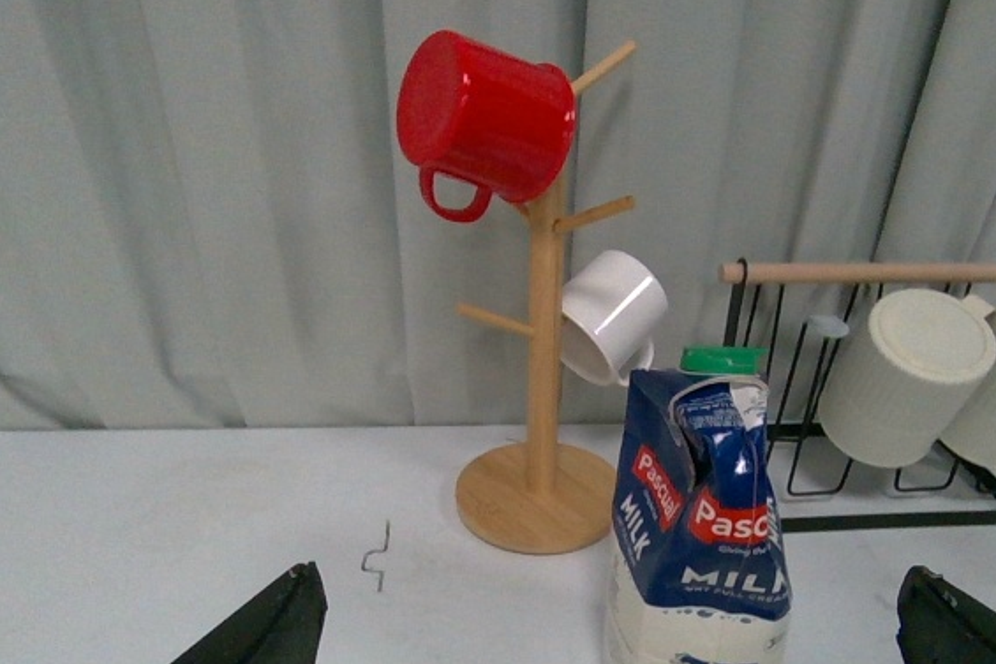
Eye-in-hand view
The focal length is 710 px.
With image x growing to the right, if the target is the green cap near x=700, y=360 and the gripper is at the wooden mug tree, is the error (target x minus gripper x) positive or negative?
positive
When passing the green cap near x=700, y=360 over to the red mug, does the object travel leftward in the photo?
yes
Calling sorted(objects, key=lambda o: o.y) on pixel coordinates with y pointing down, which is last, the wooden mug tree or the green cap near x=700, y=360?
the wooden mug tree
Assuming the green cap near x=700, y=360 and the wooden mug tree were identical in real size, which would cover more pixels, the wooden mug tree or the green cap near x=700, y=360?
the green cap
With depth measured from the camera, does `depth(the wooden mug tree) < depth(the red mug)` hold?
no
